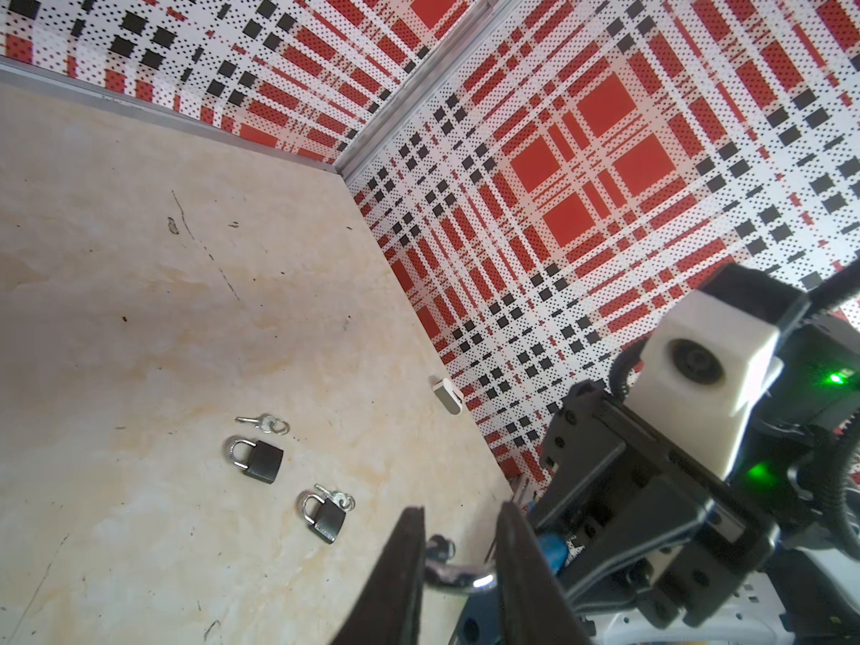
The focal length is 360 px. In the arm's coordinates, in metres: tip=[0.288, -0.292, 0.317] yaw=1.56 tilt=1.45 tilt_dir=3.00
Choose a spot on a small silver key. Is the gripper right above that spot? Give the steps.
Small silver key: at (275, 426)
Spot straight below the gripper: below the picture
Gap right in the picture ≈ 0.032 m
Gap up in the picture ≈ 0.207 m
Picture right, in the arm's axes = (cos(yaw), sin(yaw)) = (cos(1.56), sin(1.56)) = (0.011, 1.000)
Picture up, in the arm's axes = (-sin(yaw), cos(yaw)) = (-1.000, 0.011)
Move = gap right × picture right + gap up × picture up = 0.032 × (0.011, 1.000) + 0.207 × (-1.000, 0.011) = (-0.207, 0.034) m
Target = tip + move = (0.288, -0.292) + (-0.207, 0.034) = (0.081, -0.258) m
Length of the move = √((-0.207)² + 0.034²) = 0.210 m
Lined up (within 0.02 m)? 0.210 ≥ 0.02, so no
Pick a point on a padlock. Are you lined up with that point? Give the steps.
Padlock: at (325, 520)
Spot straight below the gripper: below the picture
Gap right in the picture ≈ 0.115 m
Gap up in the picture ≈ 0.140 m
Picture right, in the arm's axes = (cos(yaw), sin(yaw)) = (cos(1.56), sin(1.56)) = (0.011, 1.000)
Picture up, in the arm's axes = (-sin(yaw), cos(yaw)) = (-1.000, 0.011)
Move = gap right × picture right + gap up × picture up = 0.115 × (0.011, 1.000) + 0.140 × (-1.000, 0.011) = (-0.139, 0.117) m
Target = tip + move = (0.288, -0.292) + (-0.139, 0.117) = (0.149, -0.175) m
Length of the move = √((-0.139)² + 0.117²) = 0.182 m
Lined up (within 0.02 m)? 0.182 ≥ 0.02, so no
